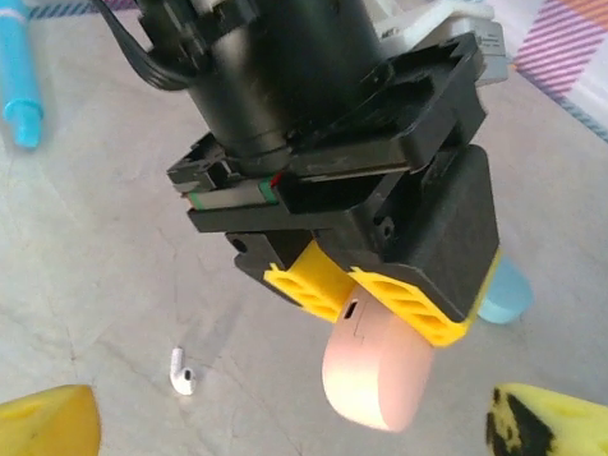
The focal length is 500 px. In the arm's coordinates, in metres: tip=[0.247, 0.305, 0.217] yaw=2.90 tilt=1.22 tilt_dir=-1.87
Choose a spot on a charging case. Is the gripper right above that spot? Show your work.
Charging case: at (374, 372)
Going straight down, the gripper lands: below the image
Offset right in the image ≈ 0.034 m
Offset up in the image ≈ 0.034 m
Image right, in the arm's axes = (cos(yaw), sin(yaw)) = (cos(2.90), sin(2.90)) = (-0.971, 0.239)
Image up, in the arm's axes = (-sin(yaw), cos(yaw)) = (-0.239, -0.971)
Move = offset right * image right + offset up * image up = 0.034 * (-0.971, 0.239) + 0.034 * (-0.239, -0.971) = (-0.041, -0.025) m
New position = tip + move = (0.247, 0.305) + (-0.041, -0.025) = (0.206, 0.280) m
Distance to move = sqrt((-0.041)^2 + (-0.025)^2) = 0.048 m
Lined up (within 0.02 m)? 0.048 >= 0.02, so no
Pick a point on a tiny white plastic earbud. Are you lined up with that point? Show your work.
Tiny white plastic earbud: at (179, 372)
Going straight down, the gripper lands: below the image
Offset right in the image ≈ -0.035 m
Offset up in the image ≈ 0.101 m
Image right, in the arm's axes = (cos(yaw), sin(yaw)) = (cos(2.90), sin(2.90)) = (-0.971, 0.239)
Image up, in the arm's axes = (-sin(yaw), cos(yaw)) = (-0.239, -0.971)
Move = offset right * image right + offset up * image up = -0.035 * (-0.971, 0.239) + 0.101 * (-0.239, -0.971) = (0.010, -0.106) m
New position = tip + move = (0.247, 0.305) + (0.010, -0.106) = (0.257, 0.199) m
Distance to move = sqrt(0.010^2 + (-0.106)^2) = 0.106 m
Lined up (within 0.02 m)? 0.106 >= 0.02, so no
